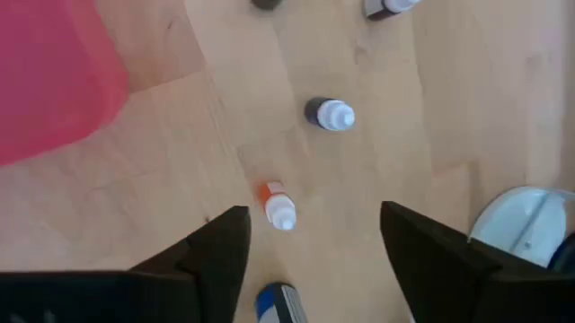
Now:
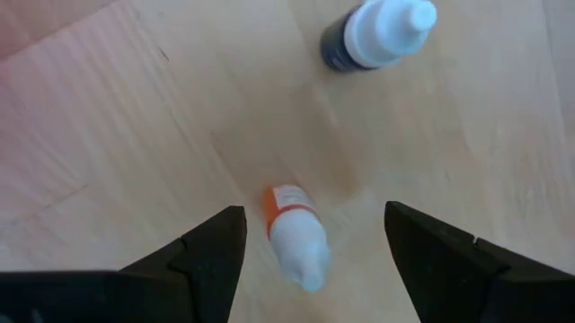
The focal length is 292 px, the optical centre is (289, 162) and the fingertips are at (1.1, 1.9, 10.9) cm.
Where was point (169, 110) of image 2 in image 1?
[217, 132]
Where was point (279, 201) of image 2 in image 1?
[271, 189]
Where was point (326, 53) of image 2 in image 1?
[307, 114]
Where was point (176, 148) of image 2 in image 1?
[216, 153]
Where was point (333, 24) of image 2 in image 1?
[313, 101]
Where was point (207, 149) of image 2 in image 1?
[233, 156]
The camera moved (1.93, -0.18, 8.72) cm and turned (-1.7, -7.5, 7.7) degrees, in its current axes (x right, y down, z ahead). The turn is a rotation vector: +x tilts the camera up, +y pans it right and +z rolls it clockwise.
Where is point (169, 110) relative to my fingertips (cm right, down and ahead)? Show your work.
Match in image 1: (217, 132)
Lens distortion: small
Corrected for the turn = (217, 132) rotated by (1.7, 7.5, -7.7) degrees = (252, 131)
Parallax in x = 252 - 169 = 83 px
Pixels from centre = 252 - 289 = -37 px
Depth = (focal length * move right - pixels from centre * move ahead) / parallax = (292 * 1.93 - (-37) * 8.72) / 83 = (563.56 - (-322.64)) / 83 = 886.2 / 83 = 10.7 cm
Right of the camera = (x - centre x) * depth / focal length = (169 - 289) * 10.7 / 292 = -4.4 cm
Down from the camera = (y - centre y) * depth / focal length = (110 - 162) * 10.7 / 292 = -1.9 cm
From the fingertips = (right, down, depth) - fingertips = (-4.4, -1.9, 10.7) - (1.1, 1.9, 10.9) = (-5.5, -3.8, -0.2) cm
Between the fingers? no
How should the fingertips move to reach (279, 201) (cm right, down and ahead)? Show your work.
Match in image 1: (271, 189)
Lens distortion: small
Corrected for the turn = (271, 189) rotated by (1.7, 7.5, -7.7) degrees = (312, 180)
Parallax in x = 312 - 279 = 33 px
Pixels from centre = 312 - 289 = 23 px
Depth = (focal length * move right - pixels from centre * move ahead) / parallax = (292 * 1.93 - 23 * 8.72) / 33 = (563.56 - 200.56) / 33 = 363 / 33 = 11.0 cm
Right of the camera = (x - centre x) * depth / focal length = (279 - 289) * 11.0 / 292 = -0.4 cm
Down from the camera = (y - centre y) * depth / focal length = (201 - 162) * 11.0 / 292 = 1.5 cm
From the fingertips = (right, down, depth) - fingertips = (-0.4, 1.5, 11.0) - (1.1, 1.9, 10.9) = (-1.5, -0.4, 0.1) cm
Between the fingers? yes
